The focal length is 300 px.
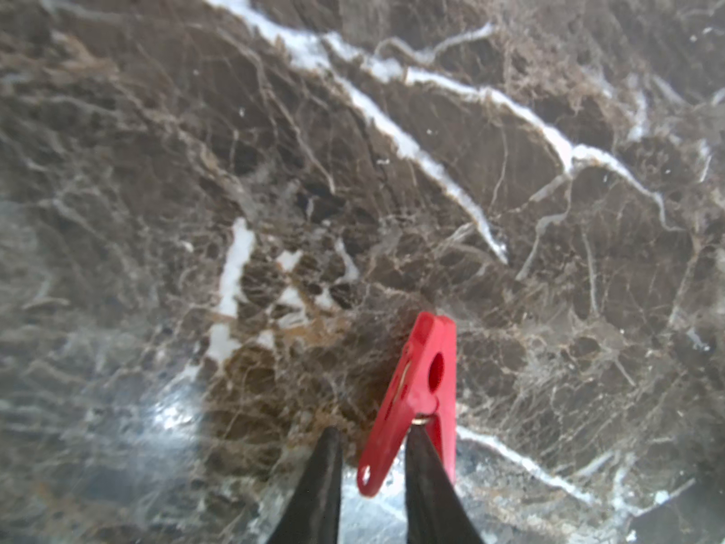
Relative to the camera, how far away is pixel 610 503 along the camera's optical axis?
0.435 ft

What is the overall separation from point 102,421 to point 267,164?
0.257 feet

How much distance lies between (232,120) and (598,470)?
0.621 ft

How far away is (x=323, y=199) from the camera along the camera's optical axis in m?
0.094

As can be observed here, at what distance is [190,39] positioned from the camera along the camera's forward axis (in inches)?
3.25

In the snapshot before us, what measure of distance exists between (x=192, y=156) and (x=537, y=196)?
11.6 cm

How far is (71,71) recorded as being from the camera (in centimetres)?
7.7

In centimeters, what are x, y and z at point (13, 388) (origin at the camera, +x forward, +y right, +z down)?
(7.8, -8.6, 2.7)

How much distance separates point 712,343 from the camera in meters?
0.144

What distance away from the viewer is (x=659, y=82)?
0.410 ft

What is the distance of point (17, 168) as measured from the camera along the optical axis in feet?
0.249

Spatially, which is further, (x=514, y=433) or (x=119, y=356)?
(x=514, y=433)

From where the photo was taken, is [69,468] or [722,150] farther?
[722,150]

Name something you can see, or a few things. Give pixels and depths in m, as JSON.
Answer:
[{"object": "red pin", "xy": [422, 376], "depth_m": 0.092}]

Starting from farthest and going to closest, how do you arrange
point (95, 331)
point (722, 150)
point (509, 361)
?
1. point (722, 150)
2. point (509, 361)
3. point (95, 331)

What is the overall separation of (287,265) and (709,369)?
205 millimetres

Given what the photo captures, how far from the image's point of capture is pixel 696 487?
0.482 feet

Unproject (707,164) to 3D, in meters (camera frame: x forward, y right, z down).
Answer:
(0.135, 0.159, -0.046)
